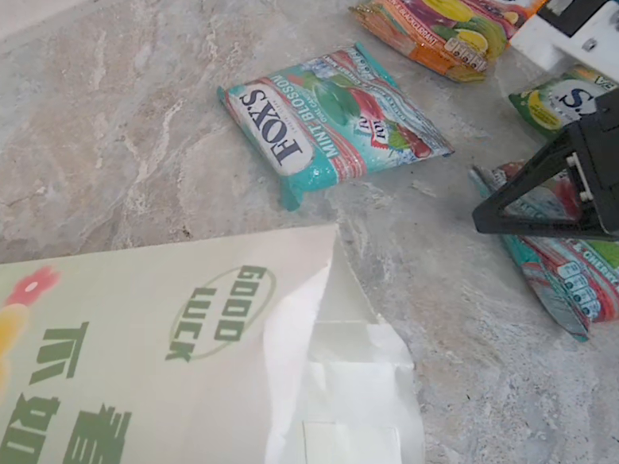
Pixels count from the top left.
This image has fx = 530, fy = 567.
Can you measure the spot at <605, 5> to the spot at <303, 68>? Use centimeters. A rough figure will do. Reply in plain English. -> It's about 20 cm.
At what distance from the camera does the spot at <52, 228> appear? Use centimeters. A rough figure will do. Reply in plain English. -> Depth: 39 cm.
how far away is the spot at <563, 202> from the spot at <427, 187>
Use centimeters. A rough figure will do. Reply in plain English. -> That's roughly 10 cm.
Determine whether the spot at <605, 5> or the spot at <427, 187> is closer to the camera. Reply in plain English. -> the spot at <605, 5>
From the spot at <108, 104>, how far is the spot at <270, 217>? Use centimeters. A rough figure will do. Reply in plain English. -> approx 18 cm
